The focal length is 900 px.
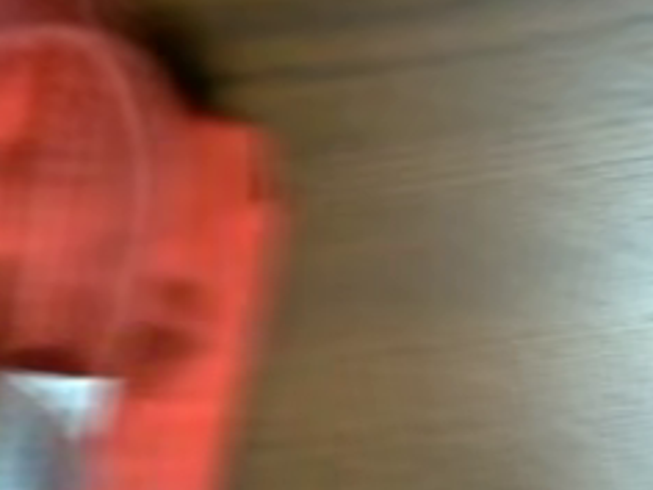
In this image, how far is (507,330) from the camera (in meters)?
0.21

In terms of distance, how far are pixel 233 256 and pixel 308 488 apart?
3.22 inches

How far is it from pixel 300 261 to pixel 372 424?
0.178 feet

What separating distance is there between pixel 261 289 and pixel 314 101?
0.05 m

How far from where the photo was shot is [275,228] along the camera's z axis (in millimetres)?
193

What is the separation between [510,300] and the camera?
0.21 metres

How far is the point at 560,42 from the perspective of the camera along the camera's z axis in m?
0.17

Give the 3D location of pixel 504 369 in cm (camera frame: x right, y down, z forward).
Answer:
(4.3, 3.0, 21.8)

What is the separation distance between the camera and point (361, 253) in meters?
0.20

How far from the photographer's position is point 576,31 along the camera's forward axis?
17.0 cm

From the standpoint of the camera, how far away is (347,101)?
6.98 inches

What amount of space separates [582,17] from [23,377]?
0.13m

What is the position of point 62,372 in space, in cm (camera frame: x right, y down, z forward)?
(-5.6, 2.7, 19.0)

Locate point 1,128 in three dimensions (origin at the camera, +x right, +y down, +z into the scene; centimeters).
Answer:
(-5.8, -2.1, 16.2)

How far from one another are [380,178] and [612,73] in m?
0.05

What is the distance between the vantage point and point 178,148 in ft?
0.57

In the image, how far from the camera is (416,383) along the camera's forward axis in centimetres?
21.9
